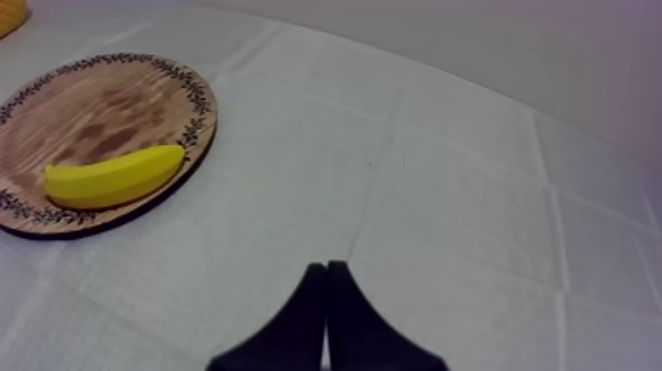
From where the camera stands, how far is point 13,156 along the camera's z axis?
0.288 m

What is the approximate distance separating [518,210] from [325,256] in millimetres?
239

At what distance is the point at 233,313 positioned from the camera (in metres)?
0.259

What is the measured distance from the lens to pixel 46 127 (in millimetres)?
326

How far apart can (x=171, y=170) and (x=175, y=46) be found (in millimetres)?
278

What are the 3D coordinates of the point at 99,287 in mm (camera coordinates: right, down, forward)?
(-182, 75, 238)

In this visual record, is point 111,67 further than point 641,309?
Yes

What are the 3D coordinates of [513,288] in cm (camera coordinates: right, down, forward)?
(16.4, 9.7, 33.1)

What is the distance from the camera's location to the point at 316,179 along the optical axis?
37.0cm

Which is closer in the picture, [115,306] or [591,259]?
[115,306]

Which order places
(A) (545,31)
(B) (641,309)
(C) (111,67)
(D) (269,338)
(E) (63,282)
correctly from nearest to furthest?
(D) (269,338), (E) (63,282), (B) (641,309), (C) (111,67), (A) (545,31)

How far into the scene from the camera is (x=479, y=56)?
57.4 cm

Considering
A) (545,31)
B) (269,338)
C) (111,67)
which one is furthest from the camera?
(545,31)

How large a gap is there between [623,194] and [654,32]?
31.0 cm

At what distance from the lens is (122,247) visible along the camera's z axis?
0.267 meters

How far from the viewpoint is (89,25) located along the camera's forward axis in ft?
1.621

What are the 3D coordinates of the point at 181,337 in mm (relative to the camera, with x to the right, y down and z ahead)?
(-112, 105, 235)

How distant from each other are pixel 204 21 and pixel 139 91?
8.71 inches

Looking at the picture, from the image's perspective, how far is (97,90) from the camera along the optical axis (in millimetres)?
387

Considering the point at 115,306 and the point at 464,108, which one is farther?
the point at 464,108

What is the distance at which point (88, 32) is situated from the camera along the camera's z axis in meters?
0.477

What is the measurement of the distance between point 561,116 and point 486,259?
39.6cm

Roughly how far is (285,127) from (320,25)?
0.899 feet
